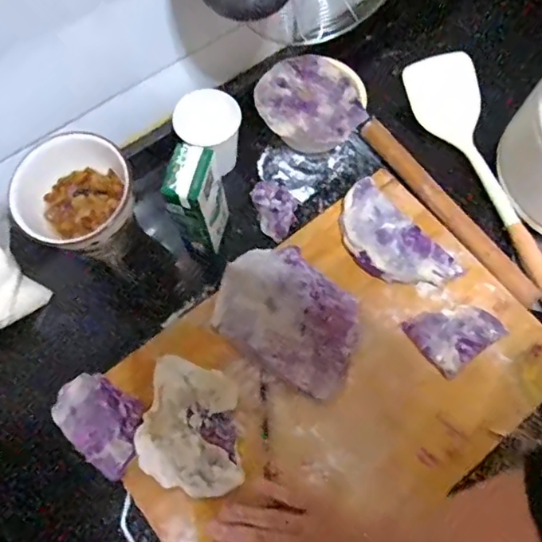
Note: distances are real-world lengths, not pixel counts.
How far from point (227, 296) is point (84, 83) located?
0.35 m

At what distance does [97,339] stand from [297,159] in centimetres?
32.4

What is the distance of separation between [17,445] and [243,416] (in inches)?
9.75

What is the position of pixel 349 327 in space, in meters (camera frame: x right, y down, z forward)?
(0.082, 0.060, 0.548)

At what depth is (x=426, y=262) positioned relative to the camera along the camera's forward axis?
22.00 inches

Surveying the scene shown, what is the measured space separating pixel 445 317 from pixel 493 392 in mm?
91

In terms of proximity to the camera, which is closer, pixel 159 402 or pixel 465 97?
pixel 159 402

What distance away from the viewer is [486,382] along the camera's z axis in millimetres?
542

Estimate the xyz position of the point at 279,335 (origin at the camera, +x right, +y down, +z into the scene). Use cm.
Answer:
(0.9, 6.8, 54.7)

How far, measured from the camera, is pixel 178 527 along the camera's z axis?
1.588 feet

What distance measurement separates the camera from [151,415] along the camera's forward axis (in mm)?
514

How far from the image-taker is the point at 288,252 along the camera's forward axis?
1.904 ft

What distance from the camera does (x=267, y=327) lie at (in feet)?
1.80

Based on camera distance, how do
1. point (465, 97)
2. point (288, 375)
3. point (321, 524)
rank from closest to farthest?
point (321, 524) → point (288, 375) → point (465, 97)

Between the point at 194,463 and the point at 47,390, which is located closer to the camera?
the point at 194,463

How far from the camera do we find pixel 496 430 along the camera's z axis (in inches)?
20.64

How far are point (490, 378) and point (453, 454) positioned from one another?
0.297ft

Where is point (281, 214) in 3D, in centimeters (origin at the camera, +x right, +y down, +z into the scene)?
(1.2, -6.3, 58.4)

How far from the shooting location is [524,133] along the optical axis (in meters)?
0.56

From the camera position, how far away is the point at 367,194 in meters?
0.60

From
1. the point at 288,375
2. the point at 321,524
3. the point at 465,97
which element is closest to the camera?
the point at 321,524

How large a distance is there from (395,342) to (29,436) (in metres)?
0.41

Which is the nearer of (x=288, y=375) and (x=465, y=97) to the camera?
(x=288, y=375)
